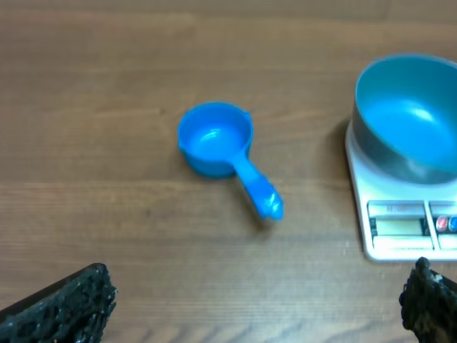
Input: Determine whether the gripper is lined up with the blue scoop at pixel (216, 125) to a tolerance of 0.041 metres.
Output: No
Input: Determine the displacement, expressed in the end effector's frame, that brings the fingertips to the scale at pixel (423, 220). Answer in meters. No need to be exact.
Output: The hand-frame displacement from the fingertips to the scale at pixel (423, 220) is 0.18 metres right, 0.13 metres down and 0.22 metres forward.
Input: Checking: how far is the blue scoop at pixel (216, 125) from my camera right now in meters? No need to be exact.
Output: The camera is 0.41 metres from the blue scoop at pixel (216, 125).
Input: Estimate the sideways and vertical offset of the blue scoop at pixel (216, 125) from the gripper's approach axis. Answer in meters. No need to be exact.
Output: To center the blue scoop at pixel (216, 125) on the tool axis, the gripper moves 0.06 metres left and 0.05 metres down.
